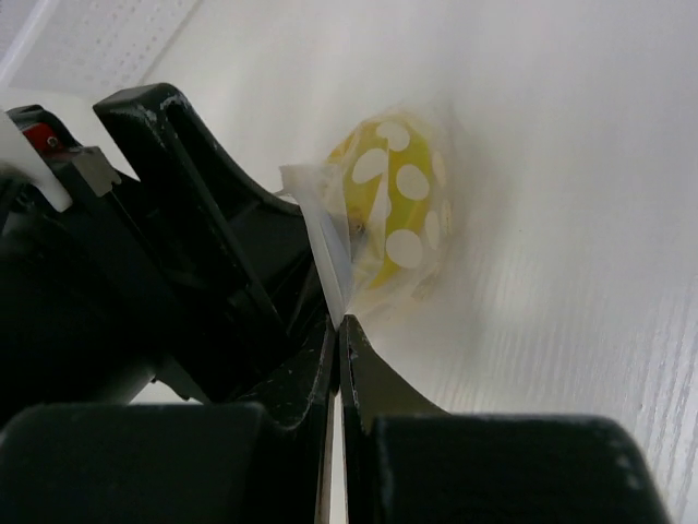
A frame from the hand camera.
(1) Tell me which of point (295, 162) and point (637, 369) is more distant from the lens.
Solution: point (295, 162)
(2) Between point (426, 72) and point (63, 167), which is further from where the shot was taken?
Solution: point (426, 72)
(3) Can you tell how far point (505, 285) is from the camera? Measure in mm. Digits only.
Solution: 222
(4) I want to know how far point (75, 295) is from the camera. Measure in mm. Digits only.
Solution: 102
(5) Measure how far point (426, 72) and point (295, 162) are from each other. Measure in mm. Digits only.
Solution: 101
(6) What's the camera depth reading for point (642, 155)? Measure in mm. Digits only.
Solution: 198
